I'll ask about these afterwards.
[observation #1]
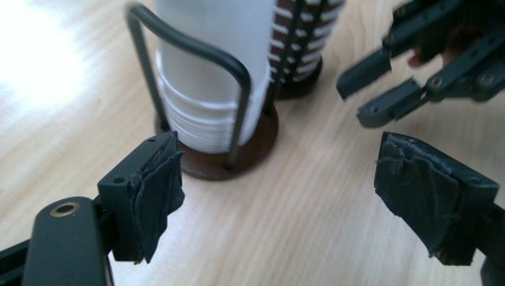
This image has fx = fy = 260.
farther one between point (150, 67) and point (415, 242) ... point (415, 242)
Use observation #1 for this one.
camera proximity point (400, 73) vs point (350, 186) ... point (350, 186)
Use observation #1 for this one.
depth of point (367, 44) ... 32.1 centimetres
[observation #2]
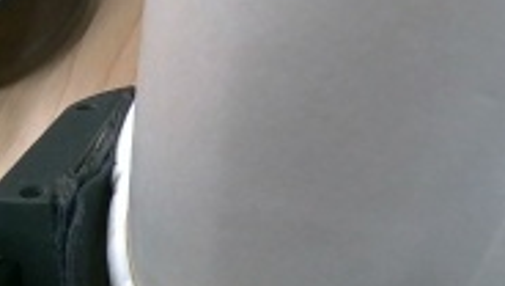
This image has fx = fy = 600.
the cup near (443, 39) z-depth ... 4.4 centimetres
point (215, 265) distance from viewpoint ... 6.2 centimetres
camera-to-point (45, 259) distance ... 7.3 centimetres
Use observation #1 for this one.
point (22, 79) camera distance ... 23.1 centimetres
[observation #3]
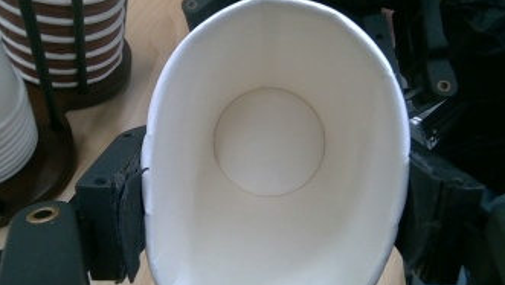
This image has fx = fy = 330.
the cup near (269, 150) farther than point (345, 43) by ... 5.5 centimetres
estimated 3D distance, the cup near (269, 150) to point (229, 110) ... 2.3 centimetres
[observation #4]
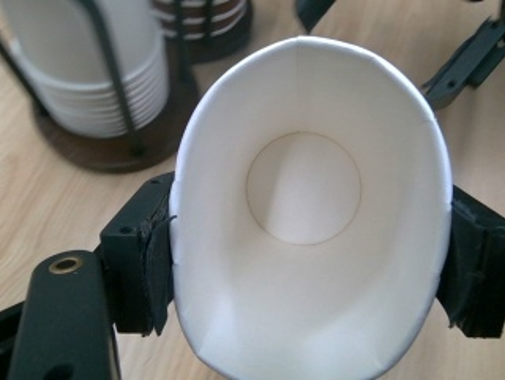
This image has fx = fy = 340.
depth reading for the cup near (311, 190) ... 12.6 centimetres
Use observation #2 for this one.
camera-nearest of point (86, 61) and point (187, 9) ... point (187, 9)
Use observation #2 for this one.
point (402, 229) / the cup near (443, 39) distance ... 1.7 centimetres
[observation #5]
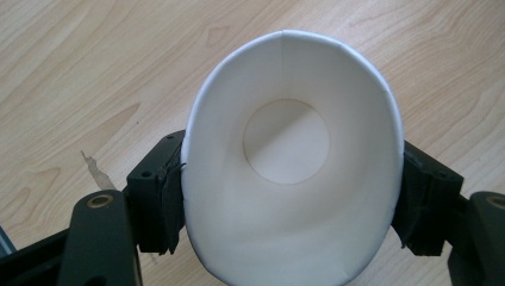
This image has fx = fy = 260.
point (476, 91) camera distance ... 17.5 centimetres
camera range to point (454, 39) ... 17.9 centimetres
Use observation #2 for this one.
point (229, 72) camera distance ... 5.2 centimetres
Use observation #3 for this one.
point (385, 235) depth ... 8.1 centimetres
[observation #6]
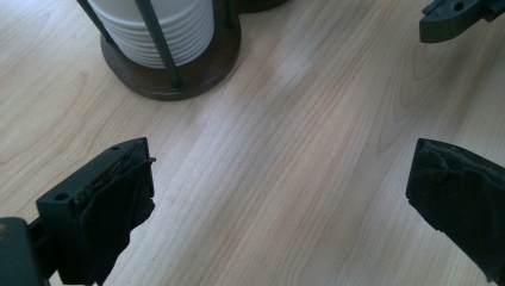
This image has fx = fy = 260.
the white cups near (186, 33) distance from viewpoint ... 16.5 centimetres
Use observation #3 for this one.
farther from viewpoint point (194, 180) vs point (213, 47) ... point (194, 180)
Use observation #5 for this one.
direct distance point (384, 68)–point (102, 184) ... 21.1 centimetres
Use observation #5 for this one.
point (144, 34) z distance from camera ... 18.7 centimetres
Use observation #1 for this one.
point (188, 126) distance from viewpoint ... 18.1 centimetres
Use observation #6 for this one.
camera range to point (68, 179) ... 6.3 centimetres
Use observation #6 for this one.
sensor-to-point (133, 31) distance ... 15.2 centimetres
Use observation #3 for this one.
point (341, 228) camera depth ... 9.5 centimetres
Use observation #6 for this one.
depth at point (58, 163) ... 17.8 centimetres
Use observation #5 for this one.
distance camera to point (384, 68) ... 17.9 centimetres
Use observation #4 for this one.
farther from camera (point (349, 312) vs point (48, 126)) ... point (48, 126)
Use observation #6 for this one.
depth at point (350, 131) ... 19.6 centimetres
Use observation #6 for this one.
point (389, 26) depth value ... 22.7 centimetres
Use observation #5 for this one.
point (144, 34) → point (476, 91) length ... 23.6 centimetres
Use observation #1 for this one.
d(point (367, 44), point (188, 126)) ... 26.1 centimetres
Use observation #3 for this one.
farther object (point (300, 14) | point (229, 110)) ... point (229, 110)
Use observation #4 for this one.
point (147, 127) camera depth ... 21.8 centimetres
